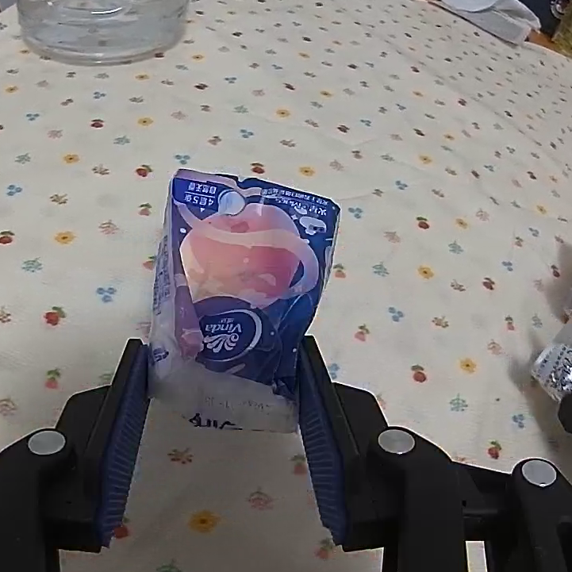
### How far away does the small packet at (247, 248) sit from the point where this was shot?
12.9 centimeters

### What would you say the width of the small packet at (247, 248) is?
4.2 centimeters

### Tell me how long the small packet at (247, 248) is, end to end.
7.1 centimeters

